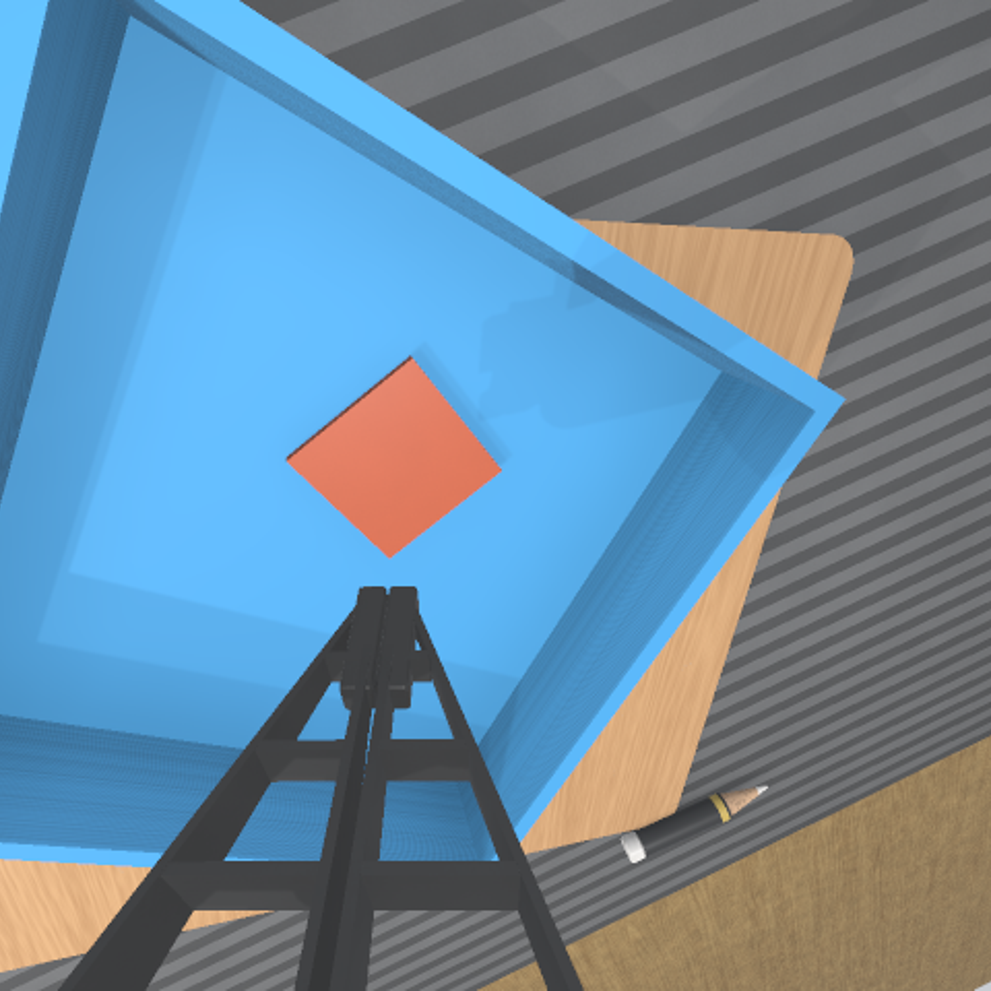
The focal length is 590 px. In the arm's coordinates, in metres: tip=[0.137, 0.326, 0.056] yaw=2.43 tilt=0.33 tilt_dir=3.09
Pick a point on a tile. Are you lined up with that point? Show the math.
Tile: at (395, 459)
Going straight down, the gripper lands at: (367, 501)
Error right in the image ≈ 0.010 m
Error up in the image ≈ 0.013 m
Image right, in the arm's axes = (cos(yaw), sin(yaw)) = (cos(2.43), sin(2.43)) = (-0.757, 0.653)
Image up, in the arm's axes = (-sin(yaw), cos(yaw)) = (-0.653, -0.757)
Move = error right * image right + error up * image up = 0.010 * (-0.757, 0.653) + 0.013 * (-0.653, -0.757) = (-0.016, -0.003) m
New position = tip + move = (0.137, 0.326) + (-0.016, -0.003) = (0.121, 0.323) m
Length of the move = sqrt((-0.016)^2 + (-0.003)^2) = 0.016 m
Lined up (within 0.02 m)? 0.016 < 0.02, so yes
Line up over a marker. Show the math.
Marker: at (686, 822)
Going straight down, the gripper lands at: (367, 501)
Error right in the image ≈ 0.147 m
Error up in the image ≈ -0.216 m
Image right, in the arm's axes = (cos(yaw), sin(yaw)) = (cos(2.43), sin(2.43)) = (-0.757, 0.653)
Image up, in the arm's axes = (-sin(yaw), cos(yaw)) = (-0.653, -0.757)
Move = error right * image right + error up * image up = 0.147 * (-0.757, 0.653) + (-0.216) * (-0.653, -0.757) = (0.030, 0.260) m
New position = tip + move = (0.137, 0.326) + (0.030, 0.260) = (0.167, 0.586) m
Length of the move = sqrt(0.030^2 + 0.260^2) = 0.262 m
Already lined up (within 0.02 m)? 0.262 >= 0.02, so no
